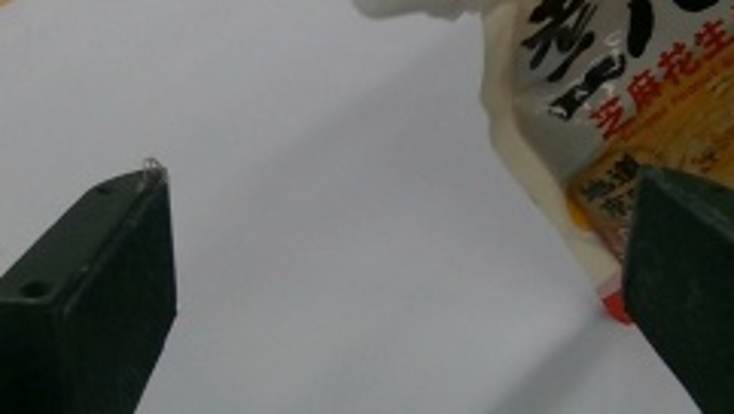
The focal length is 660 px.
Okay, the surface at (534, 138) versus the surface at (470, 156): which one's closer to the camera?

surface at (534, 138)

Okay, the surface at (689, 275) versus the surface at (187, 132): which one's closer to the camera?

surface at (689, 275)

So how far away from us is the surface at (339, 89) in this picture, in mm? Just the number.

299

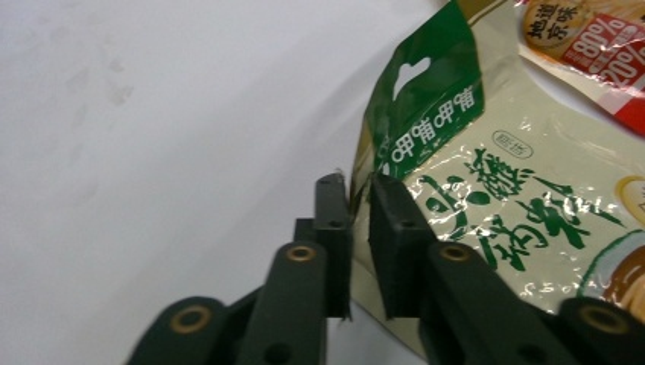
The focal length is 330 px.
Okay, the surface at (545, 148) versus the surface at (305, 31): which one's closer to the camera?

surface at (545, 148)

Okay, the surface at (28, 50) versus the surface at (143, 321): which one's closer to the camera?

surface at (143, 321)

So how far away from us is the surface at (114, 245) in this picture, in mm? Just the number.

135

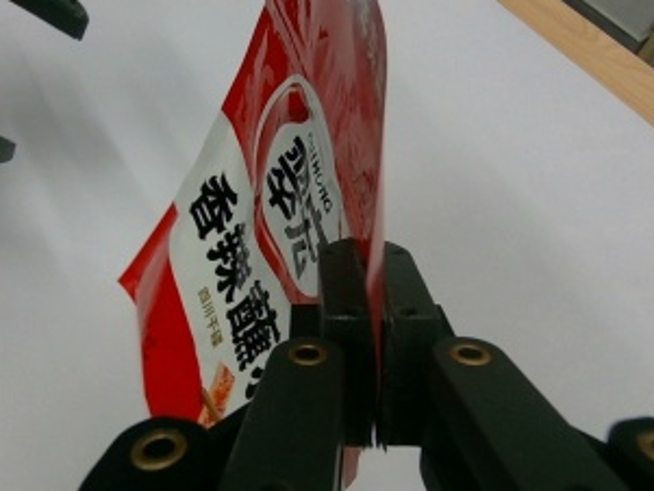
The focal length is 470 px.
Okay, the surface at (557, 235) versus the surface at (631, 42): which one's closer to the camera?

surface at (557, 235)

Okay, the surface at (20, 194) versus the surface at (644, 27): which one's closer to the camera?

surface at (20, 194)

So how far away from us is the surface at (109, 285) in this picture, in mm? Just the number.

266

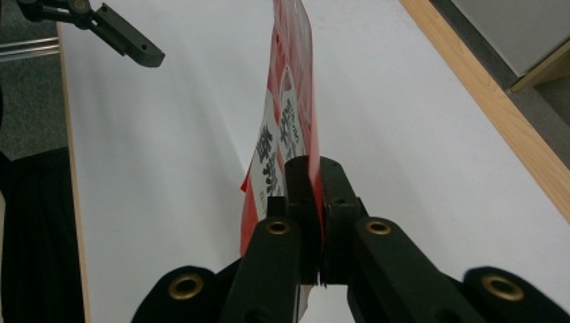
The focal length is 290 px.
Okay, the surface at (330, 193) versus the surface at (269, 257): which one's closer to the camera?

surface at (269, 257)

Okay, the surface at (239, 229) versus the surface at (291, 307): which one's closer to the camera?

surface at (291, 307)

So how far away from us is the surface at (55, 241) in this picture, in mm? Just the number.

337

